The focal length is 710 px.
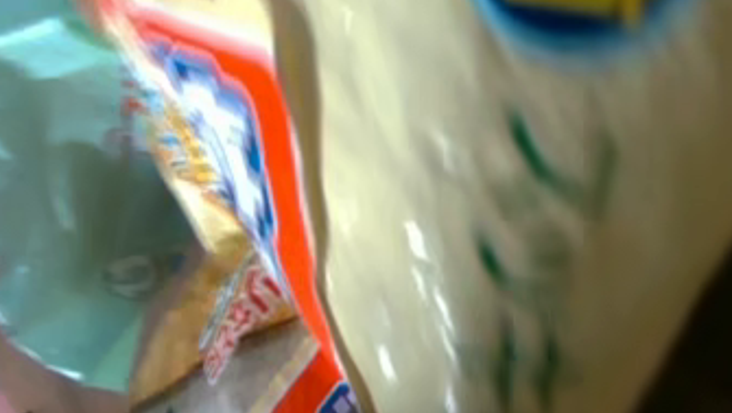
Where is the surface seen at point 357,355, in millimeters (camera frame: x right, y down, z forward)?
(-1, 16, 78)

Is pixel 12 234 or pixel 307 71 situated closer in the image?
pixel 307 71

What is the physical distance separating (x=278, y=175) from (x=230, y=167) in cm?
1.4

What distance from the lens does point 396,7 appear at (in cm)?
6.6

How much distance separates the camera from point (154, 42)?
0.335 feet

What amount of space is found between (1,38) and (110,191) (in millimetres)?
41

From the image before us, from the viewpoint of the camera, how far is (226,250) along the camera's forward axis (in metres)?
0.138

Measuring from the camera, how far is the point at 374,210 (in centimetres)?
7.2

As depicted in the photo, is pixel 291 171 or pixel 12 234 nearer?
pixel 291 171

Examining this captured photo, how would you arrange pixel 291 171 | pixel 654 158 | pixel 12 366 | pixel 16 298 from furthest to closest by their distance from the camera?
pixel 12 366 > pixel 16 298 > pixel 291 171 > pixel 654 158

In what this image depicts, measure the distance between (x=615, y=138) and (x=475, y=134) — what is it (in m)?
0.012

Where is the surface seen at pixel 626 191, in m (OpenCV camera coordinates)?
(0.023, -0.001, 0.061)

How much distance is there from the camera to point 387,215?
7.1 centimetres

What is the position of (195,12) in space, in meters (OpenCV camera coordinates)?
(-0.021, -0.024, 0.090)

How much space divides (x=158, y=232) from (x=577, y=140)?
0.132m

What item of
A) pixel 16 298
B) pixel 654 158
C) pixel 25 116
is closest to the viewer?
pixel 654 158

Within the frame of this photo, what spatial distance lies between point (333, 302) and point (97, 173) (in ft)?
0.330

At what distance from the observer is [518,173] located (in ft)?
0.204

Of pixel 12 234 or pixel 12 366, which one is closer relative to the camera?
pixel 12 234

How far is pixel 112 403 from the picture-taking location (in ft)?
1.248

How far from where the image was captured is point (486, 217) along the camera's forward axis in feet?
0.211

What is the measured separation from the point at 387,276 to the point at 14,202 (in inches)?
4.51

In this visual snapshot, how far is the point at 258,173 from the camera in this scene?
8.9cm
